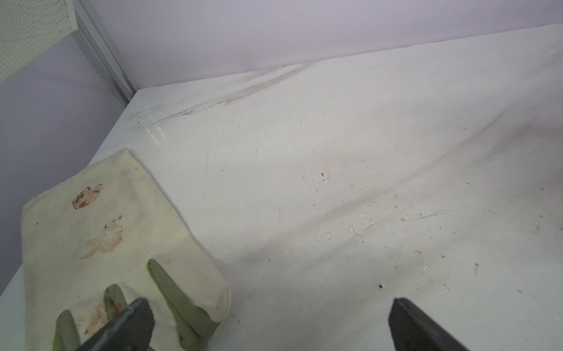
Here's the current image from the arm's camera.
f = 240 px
### By how much does the camera's distance to pixel (211,35) exceed its distance to pixel (4,64)?
233 mm more distance.

### From this vantage point, how far off is pixel (357,83)?
326 mm.

### Hey, which is nearer the camera, pixel (169,91) or pixel (546,173)?
That's pixel (546,173).

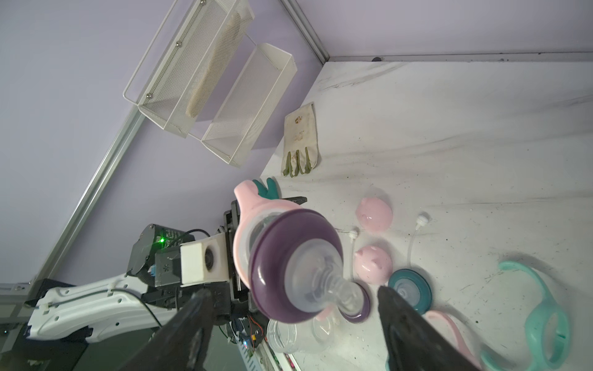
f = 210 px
### From this vantage point, how far off is pixel (505,268)?
301 mm.

### Hey, which is nearer the camera, pixel (512,262) or pixel (208,308)?
That's pixel (208,308).

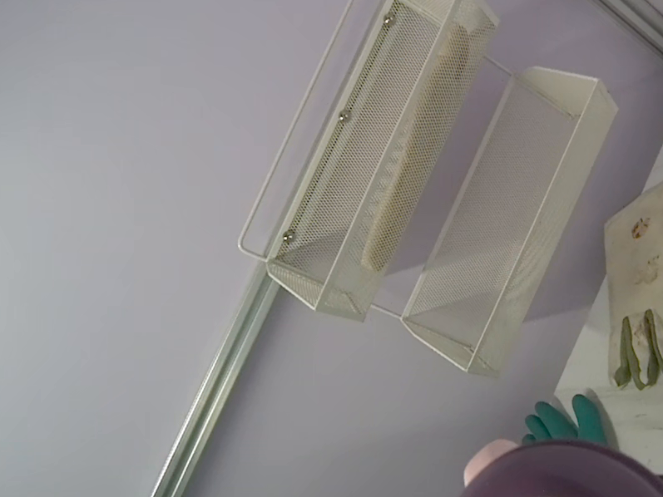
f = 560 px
### From this vantage point, how far off is pixel (660,355)?
530 mm.

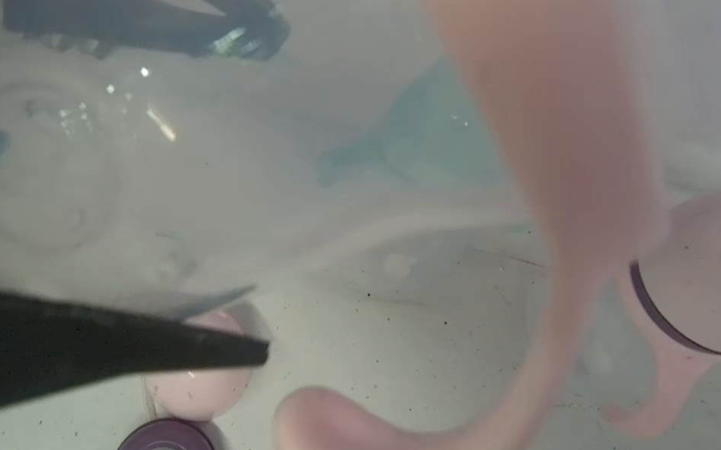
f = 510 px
### From this vantage point, how far off is pixel (694,339)?
257 mm.

